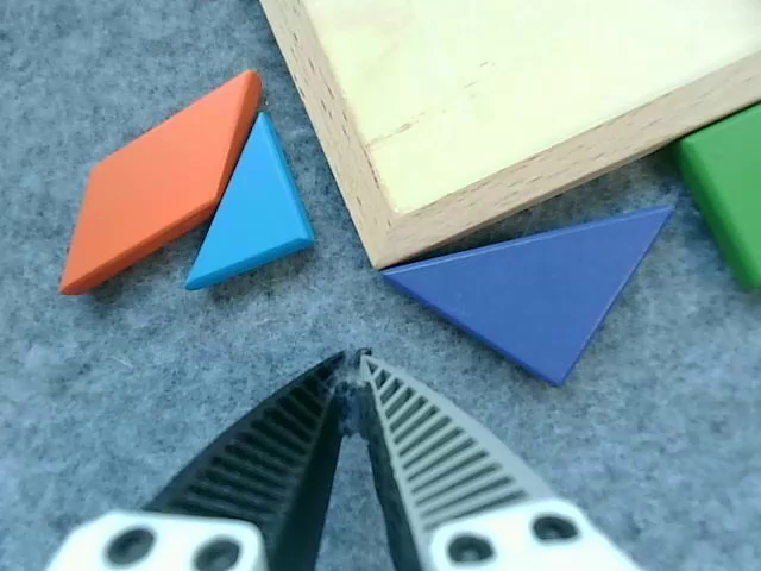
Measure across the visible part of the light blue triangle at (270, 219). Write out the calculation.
True span ≈ 2.6 cm
Endpoints: (222, 199), (314, 239)
Apparent span = sqrt((314 - 222)^2 + (239 - 199)^2) = 100 px
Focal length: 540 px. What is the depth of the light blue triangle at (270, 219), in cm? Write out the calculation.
Depth = focal length * true span / apparent span = 540 * 2.6 / 100 = 14.0 cm
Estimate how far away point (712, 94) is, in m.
0.115
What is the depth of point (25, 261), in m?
0.151
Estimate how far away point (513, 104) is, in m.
0.128
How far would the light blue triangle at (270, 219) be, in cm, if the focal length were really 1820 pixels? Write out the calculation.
Depth = focal length * true span / apparent span = 1820 * 2.6 / 100 = 47.3 cm
